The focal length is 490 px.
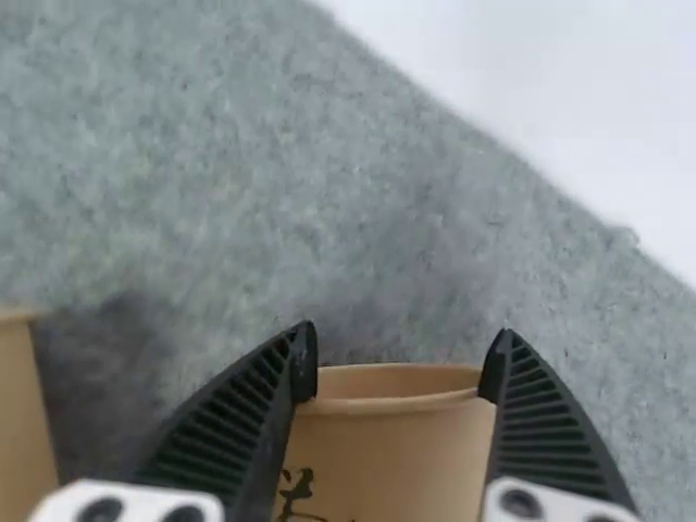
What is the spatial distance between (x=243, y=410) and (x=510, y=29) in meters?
0.220

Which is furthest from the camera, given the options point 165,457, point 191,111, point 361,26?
point 361,26

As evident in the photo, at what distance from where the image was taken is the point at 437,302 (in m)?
0.227

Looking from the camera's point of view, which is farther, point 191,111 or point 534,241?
point 534,241

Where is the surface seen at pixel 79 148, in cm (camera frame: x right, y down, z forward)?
(-10.0, -4.1, 17.7)

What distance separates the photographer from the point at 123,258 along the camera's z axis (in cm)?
17.8

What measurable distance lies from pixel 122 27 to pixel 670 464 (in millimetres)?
336

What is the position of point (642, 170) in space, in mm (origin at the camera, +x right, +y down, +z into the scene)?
(156, -50, 270)

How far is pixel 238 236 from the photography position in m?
0.196

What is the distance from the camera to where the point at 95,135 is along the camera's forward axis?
181mm

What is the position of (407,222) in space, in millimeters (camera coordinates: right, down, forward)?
(23, -18, 229)

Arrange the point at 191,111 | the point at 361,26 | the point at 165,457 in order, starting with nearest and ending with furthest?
the point at 165,457, the point at 191,111, the point at 361,26

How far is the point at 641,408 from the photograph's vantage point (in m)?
0.262

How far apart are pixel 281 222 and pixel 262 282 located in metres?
0.026

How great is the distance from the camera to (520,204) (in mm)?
259

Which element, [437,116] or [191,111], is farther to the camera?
[437,116]

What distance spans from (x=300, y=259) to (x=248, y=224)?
2.5 cm

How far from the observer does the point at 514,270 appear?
0.245m

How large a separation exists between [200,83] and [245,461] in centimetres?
16.5

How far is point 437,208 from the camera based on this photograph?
23.7 centimetres

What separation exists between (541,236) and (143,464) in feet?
0.735

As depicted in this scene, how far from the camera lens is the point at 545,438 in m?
0.091

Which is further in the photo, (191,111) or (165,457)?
(191,111)
